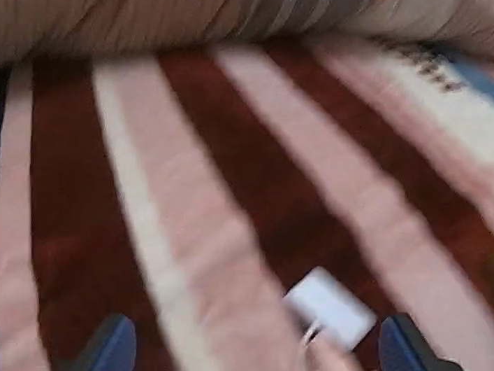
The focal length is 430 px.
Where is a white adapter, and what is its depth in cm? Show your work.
Location: (333, 307)
Endpoints: (298, 282), (363, 339)
Apparent span = √((363 − 298)² + (339 − 282)²) = 86 px
Real span ≈ 5.4 cm
Distance from the camera = focal length × real span / apparent span = 430 × 5.4 / 86 = 27.0 cm
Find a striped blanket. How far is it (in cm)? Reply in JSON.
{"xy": [120, 258], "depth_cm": 28.0}
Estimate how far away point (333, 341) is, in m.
0.246
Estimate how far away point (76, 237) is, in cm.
28.8
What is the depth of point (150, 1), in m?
0.434
